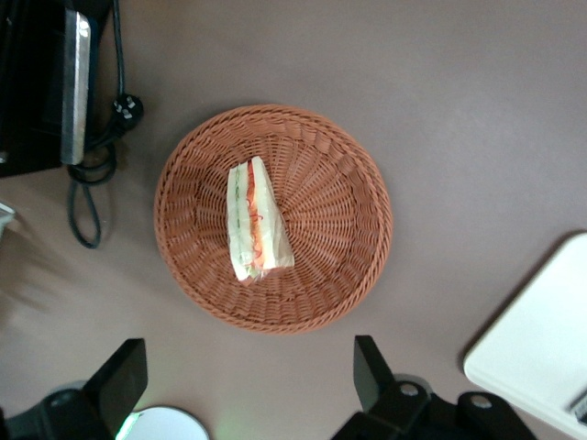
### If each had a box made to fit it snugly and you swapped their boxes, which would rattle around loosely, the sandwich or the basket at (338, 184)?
the sandwich

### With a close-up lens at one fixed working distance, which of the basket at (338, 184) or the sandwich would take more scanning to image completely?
the basket

